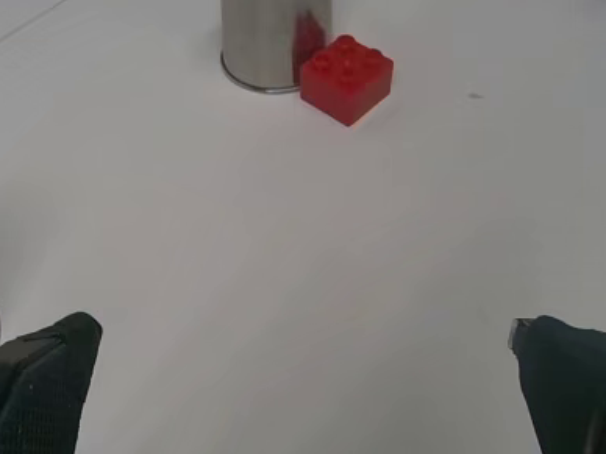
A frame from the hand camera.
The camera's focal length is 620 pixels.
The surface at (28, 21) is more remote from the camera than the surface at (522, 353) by 25.2cm.
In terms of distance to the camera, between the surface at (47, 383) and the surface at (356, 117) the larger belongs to the surface at (356, 117).
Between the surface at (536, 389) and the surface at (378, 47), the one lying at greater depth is the surface at (378, 47).
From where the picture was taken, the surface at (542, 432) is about 9.1cm away.
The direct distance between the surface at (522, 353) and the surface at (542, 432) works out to 1.3cm.
